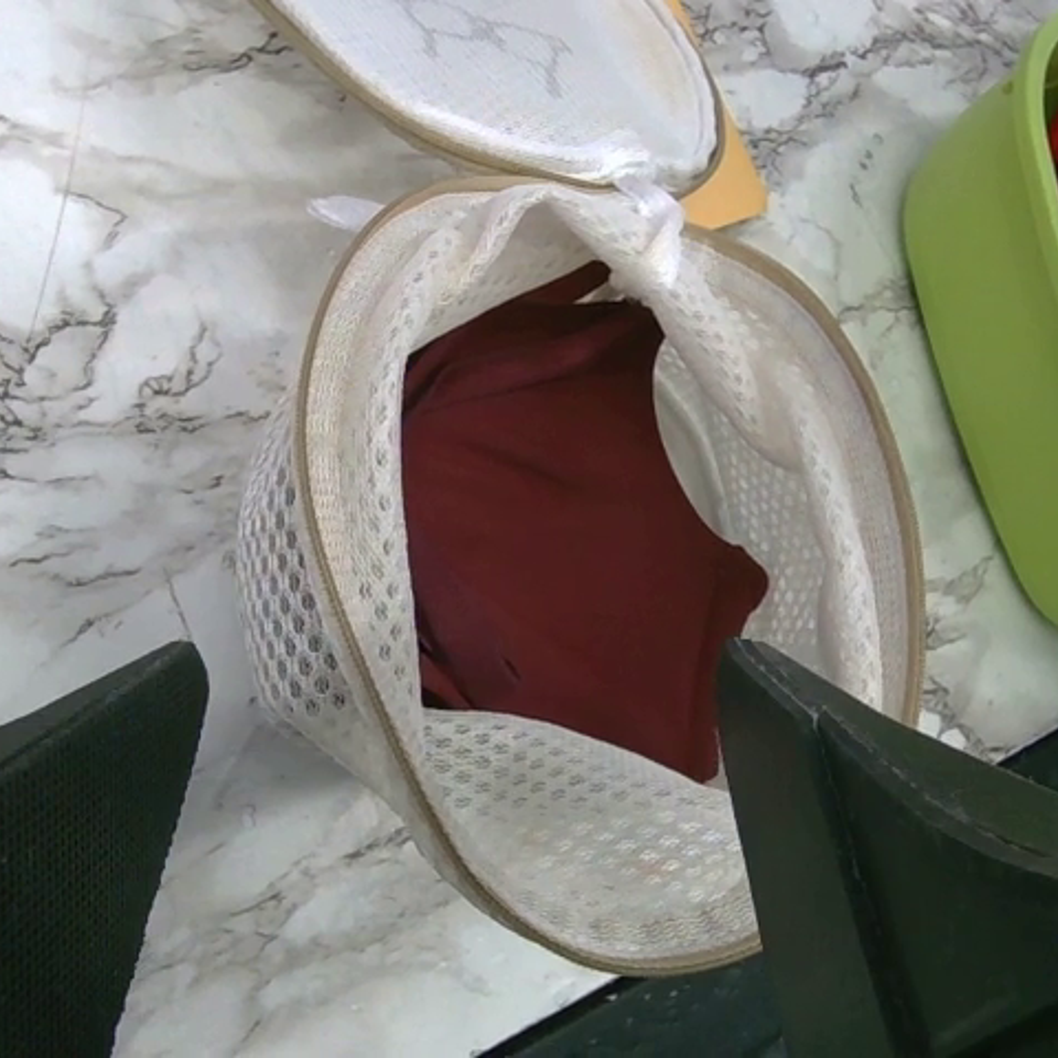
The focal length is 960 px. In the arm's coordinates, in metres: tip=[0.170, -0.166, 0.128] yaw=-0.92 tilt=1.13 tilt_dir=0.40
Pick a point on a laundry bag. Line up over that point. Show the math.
Laundry bag: pixel (552, 89)
Where the gripper would land: (413, 665)
Gap right in the picture ~ 0.062 m
Gap up in the picture ~ 0.165 m
Picture right, in the arm's axes = (cos(yaw), sin(yaw)) = (cos(-0.92), sin(-0.92)) = (0.606, -0.796)
Picture up, in the arm's axes = (-sin(yaw), cos(yaw)) = (0.796, 0.606)
Move = gap right * picture right + gap up * picture up = 0.062 * (0.606, -0.796) + 0.165 * (0.796, 0.606) = (0.169, 0.051) m
Goal = tip + move = (0.170, -0.166) + (0.169, 0.051) = (0.339, -0.115) m
Distance to move = sqrt(0.169**2 + 0.051**2) = 0.177 m
Lined up before the move (within 0.02 m)? 0.177 >= 0.02, so no
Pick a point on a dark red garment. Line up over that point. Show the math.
Dark red garment: pixel (583, 594)
Where the gripper would land: (413, 665)
Gap right in the picture ~ 0.081 m
Gap up in the picture ~ 0.026 m
Picture right, in the arm's axes = (cos(yaw), sin(yaw)) = (cos(-0.92), sin(-0.92)) = (0.606, -0.796)
Picture up, in the arm's axes = (-sin(yaw), cos(yaw)) = (0.796, 0.606)
Move = gap right * picture right + gap up * picture up = 0.081 * (0.606, -0.796) + 0.026 * (0.796, 0.606) = (0.070, -0.049) m
Goal = tip + move = (0.170, -0.166) + (0.070, -0.049) = (0.240, -0.215) m
Distance to move = sqrt(0.070**2 + (-0.049)**2) = 0.085 m
Lined up before the move (within 0.02 m)? 0.085 >= 0.02, so no
